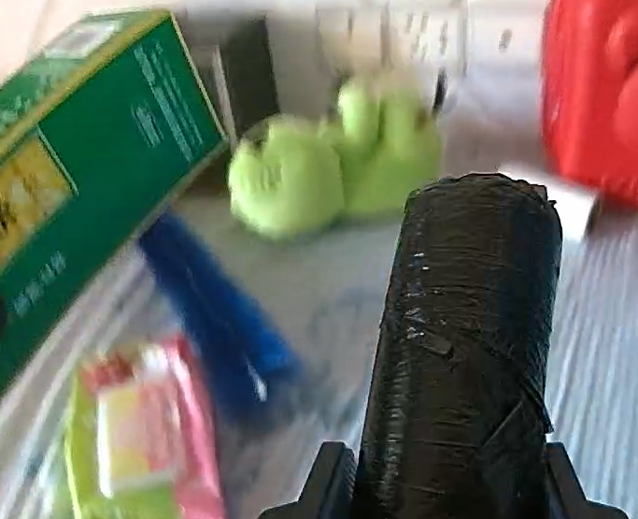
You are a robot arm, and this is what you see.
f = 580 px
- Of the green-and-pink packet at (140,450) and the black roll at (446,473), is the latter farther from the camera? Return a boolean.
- False
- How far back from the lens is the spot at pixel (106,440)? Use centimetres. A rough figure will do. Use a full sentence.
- The spot at pixel (106,440) has a depth from the camera of 38 cm.
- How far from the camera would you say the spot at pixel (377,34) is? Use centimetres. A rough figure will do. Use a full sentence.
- In camera coordinates, the spot at pixel (377,34) has a depth of 60 cm.
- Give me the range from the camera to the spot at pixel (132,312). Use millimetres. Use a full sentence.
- The spot at pixel (132,312) sits 523 mm from the camera.
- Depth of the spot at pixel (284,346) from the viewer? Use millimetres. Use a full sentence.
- The distance from the camera to the spot at pixel (284,346) is 401 mm.
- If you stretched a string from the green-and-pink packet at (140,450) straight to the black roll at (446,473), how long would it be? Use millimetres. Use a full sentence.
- As the crow flies, the green-and-pink packet at (140,450) to the black roll at (446,473) is 320 mm.
